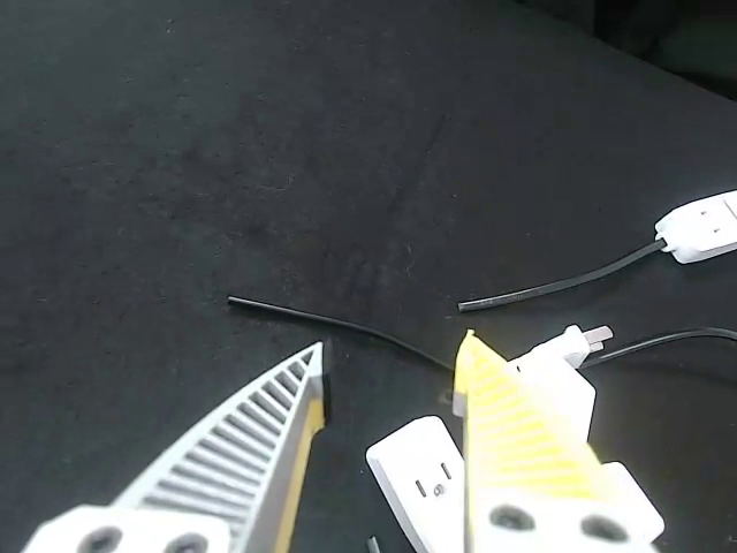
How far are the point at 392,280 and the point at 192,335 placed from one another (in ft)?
0.306

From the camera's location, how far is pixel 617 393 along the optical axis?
245 mm

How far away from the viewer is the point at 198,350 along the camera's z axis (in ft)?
0.710

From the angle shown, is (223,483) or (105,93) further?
(105,93)

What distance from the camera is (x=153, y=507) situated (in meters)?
0.084

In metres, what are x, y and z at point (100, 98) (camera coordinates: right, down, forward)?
(-0.129, -0.086, 0.266)

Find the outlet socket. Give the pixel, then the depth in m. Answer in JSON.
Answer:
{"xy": [417, 474], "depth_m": 0.190}

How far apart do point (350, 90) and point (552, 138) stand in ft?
0.408

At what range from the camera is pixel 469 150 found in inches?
11.77

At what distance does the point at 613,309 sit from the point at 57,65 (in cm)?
31.1

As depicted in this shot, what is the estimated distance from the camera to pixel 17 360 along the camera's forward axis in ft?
0.662

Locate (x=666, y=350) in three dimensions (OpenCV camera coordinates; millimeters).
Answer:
(154, 40, 261)

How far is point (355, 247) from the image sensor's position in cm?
25.4

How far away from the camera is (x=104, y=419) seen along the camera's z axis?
0.198 metres

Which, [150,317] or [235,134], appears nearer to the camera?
[150,317]

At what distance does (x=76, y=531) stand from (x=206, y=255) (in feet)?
0.563

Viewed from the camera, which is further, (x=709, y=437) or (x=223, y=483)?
(x=709, y=437)

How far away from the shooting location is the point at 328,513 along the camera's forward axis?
19.7 cm
